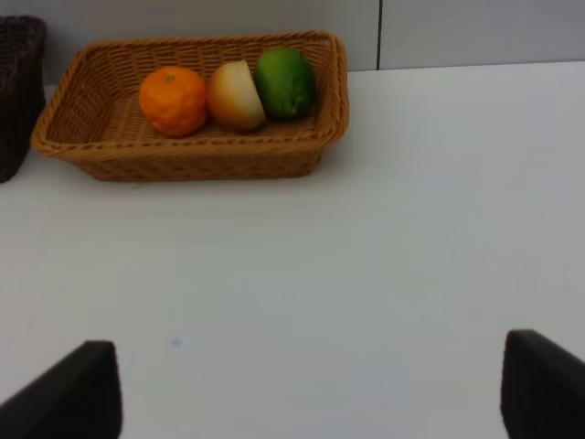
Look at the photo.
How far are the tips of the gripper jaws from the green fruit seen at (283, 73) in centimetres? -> About 44.0 centimetres.
